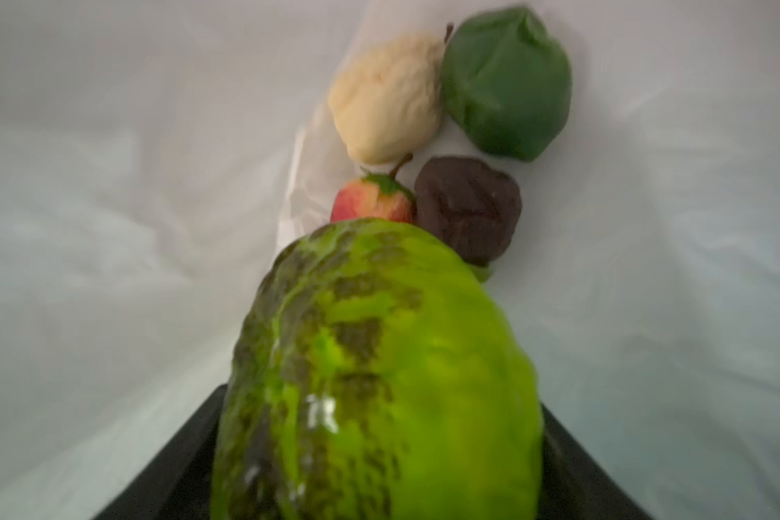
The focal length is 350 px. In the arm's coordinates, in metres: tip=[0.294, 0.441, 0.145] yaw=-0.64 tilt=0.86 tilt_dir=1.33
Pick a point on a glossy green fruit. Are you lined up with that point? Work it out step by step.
Glossy green fruit: pixel (379, 378)
Going straight down, the gripper lands at: (373, 409)
Offset right in the image ≈ 0.017 m
Offset up in the image ≈ 0.011 m
Image right, in the arm's axes = (cos(yaw), sin(yaw)) = (cos(-0.64), sin(-0.64)) = (0.802, -0.597)
Image up, in the arm's axes = (-sin(yaw), cos(yaw)) = (0.597, 0.802)
Move = offset right * image right + offset up * image up = 0.017 * (0.802, -0.597) + 0.011 * (0.597, 0.802) = (0.020, -0.001) m
Target = tip + move = (0.294, 0.441) + (0.020, -0.001) = (0.314, 0.440) m
Length of the move = sqrt(0.020^2 + (-0.001)^2) = 0.02002 m
Lined up (within 0.02 m)? 0.02002 >= 0.02, so no
